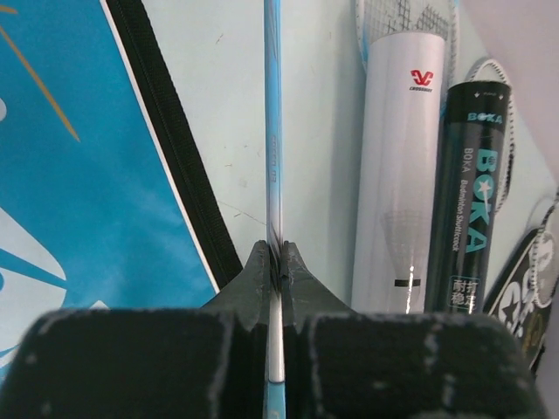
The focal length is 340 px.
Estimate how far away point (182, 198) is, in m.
0.222
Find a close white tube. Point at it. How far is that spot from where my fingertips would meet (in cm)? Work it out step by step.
Where the fingertips would meet: at (278, 252), depth ≈ 14.9 cm
Close white tube: at (406, 60), depth ≈ 27.5 cm
Ahead = object depth − fingertip depth = 27.5 − 14.9 = 12.6 cm
Right of the fingertips ≈ 10.3 cm
Down from the fingertips ≈ -14.1 cm
Distance = √(ahead² + right² + down²) = √(12.6² + 10.3² + (-14.1)²) = 21.5 cm
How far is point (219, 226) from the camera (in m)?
0.245
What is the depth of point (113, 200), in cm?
19.5
